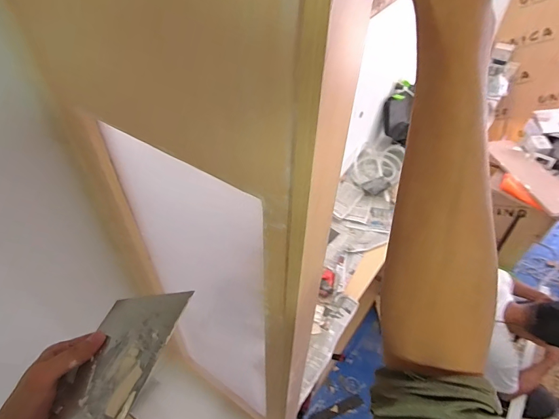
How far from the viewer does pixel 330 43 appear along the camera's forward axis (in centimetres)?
28.1

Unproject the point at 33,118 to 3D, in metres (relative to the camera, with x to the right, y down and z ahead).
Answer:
(-0.509, -0.187, 0.752)

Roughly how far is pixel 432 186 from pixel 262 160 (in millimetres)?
212

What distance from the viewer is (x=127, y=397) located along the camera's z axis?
0.920 feet

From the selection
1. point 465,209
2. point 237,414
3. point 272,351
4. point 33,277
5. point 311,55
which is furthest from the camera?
point 237,414

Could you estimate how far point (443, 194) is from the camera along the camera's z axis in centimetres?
24.8

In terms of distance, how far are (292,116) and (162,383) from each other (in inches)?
50.66

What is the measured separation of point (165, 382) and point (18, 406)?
45.30 inches

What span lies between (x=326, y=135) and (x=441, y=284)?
0.529 feet

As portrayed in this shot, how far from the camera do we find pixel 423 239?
26.0 centimetres

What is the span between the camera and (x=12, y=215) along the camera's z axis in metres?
0.77

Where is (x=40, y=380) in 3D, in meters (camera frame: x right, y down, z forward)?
(-0.208, 0.148, 0.302)

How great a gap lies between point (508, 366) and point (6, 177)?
1882 mm

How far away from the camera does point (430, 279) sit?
0.26 metres

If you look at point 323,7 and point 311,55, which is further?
point 311,55

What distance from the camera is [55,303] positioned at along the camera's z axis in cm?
88.2

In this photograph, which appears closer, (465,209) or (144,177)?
(465,209)

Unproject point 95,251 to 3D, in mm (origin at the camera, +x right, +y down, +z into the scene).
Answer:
(-495, 112, 967)

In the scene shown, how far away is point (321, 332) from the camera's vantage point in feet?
4.78

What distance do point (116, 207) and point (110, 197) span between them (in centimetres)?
2.8

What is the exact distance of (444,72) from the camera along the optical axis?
0.752ft

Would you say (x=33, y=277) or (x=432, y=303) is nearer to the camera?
(x=432, y=303)

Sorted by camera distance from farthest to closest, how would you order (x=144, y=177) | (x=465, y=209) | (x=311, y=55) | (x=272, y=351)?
(x=144, y=177), (x=272, y=351), (x=311, y=55), (x=465, y=209)
